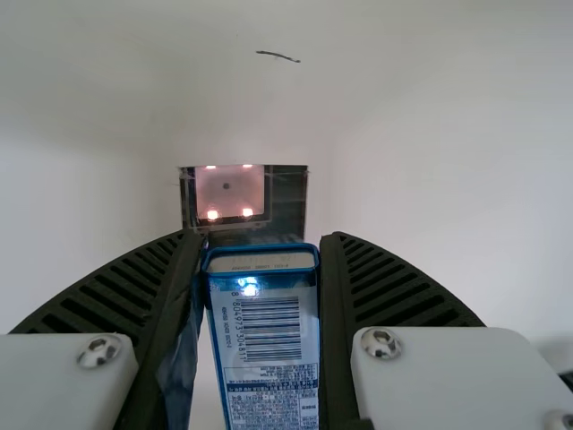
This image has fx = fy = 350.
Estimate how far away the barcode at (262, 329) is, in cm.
11.2
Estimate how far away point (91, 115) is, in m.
0.158
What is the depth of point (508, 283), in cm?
28.1
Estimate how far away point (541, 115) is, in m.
0.238
